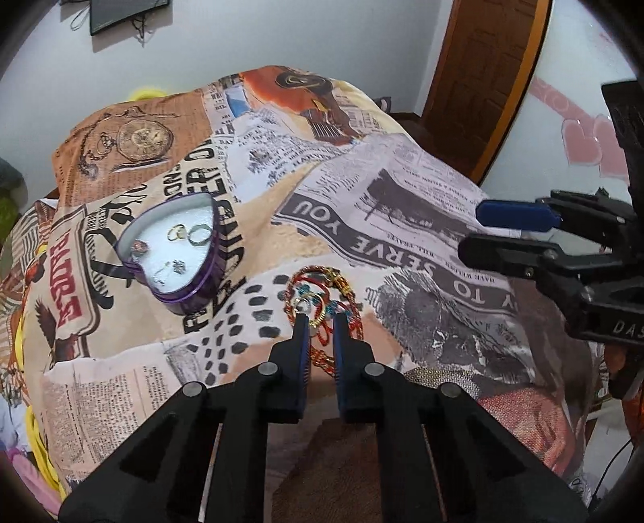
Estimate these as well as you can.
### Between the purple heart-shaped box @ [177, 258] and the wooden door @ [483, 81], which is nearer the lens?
the purple heart-shaped box

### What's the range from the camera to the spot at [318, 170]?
22.7 centimetres

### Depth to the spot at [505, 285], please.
15.5 centimetres

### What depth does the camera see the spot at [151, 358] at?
14.0 centimetres

